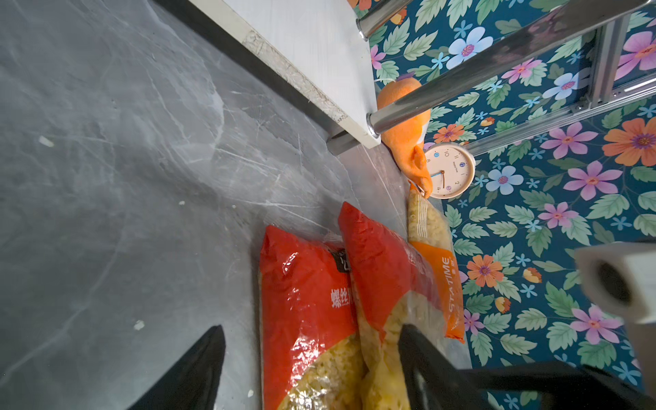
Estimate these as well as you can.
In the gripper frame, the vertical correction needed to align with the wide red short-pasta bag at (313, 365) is 3 inches down.
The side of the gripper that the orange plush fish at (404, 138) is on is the right.
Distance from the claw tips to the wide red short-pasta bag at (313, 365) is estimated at 4 inches.
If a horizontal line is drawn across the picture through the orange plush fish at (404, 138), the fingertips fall below it.
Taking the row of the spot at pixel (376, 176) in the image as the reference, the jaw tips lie below it.
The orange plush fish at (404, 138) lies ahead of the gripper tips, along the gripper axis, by 15 inches.
